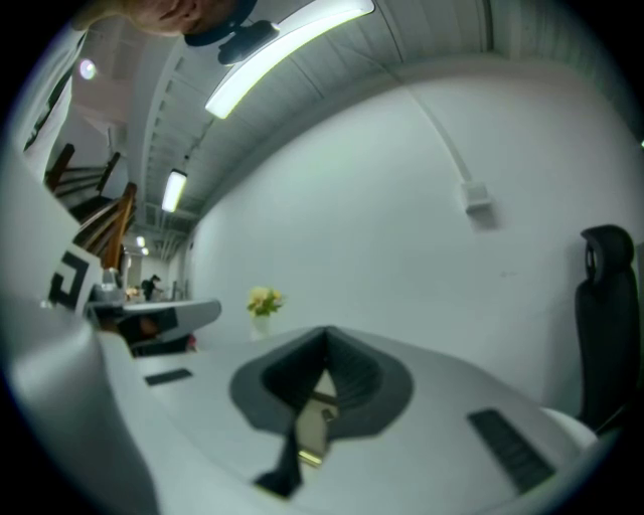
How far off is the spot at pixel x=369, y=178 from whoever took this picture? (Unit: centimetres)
It's about 60.8 cm away.
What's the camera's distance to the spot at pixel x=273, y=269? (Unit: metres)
Looks like 0.856 m.
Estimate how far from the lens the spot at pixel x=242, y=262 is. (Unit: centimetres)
108.9 cm from the camera.
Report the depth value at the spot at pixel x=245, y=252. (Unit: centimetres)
Around 108.3 cm.
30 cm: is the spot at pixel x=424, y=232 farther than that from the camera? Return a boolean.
True
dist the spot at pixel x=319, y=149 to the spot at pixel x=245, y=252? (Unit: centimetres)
Around 90.0 cm, point to point.
